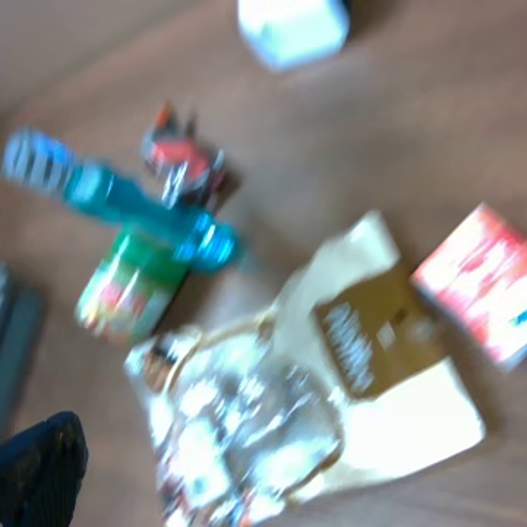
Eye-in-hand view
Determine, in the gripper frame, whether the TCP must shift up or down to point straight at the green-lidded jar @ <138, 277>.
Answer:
down
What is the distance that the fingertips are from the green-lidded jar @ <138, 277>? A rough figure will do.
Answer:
13 inches
